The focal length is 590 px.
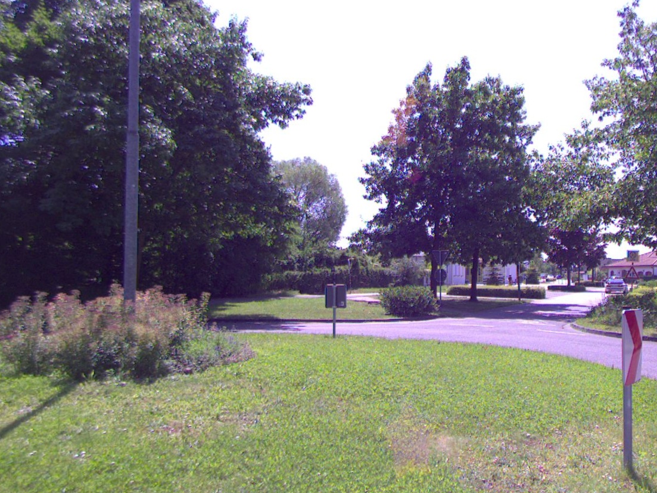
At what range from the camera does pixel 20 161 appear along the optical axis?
19147mm

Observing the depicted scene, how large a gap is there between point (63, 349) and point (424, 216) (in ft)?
81.8

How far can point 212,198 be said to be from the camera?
1872 centimetres

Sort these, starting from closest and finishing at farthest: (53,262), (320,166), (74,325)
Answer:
1. (74,325)
2. (53,262)
3. (320,166)

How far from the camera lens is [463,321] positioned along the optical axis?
17965 millimetres

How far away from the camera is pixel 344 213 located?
5828 cm

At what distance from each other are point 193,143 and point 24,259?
9170 millimetres

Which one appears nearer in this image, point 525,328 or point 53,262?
point 525,328

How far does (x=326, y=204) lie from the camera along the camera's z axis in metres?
56.3

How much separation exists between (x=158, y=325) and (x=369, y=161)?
1084 inches

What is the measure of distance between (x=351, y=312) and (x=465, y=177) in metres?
12.5

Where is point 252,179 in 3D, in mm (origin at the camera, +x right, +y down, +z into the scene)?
(-2389, -2080, 19771)

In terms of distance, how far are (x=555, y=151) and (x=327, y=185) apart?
30445mm

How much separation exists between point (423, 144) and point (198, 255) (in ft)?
41.6

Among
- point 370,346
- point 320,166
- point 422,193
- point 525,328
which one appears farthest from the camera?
point 320,166

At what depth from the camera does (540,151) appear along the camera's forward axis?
25487mm

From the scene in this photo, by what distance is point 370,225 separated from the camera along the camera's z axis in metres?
34.3

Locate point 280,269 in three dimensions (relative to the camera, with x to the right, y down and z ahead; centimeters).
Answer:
(-355, 171, 4662)

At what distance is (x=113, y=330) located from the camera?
6.90 m

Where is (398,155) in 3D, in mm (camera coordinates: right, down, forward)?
(3814, -4759, 31759)

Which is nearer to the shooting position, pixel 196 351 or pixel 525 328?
pixel 196 351

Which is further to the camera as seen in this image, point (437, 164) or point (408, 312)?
point (437, 164)

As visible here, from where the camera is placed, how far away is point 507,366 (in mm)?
7797
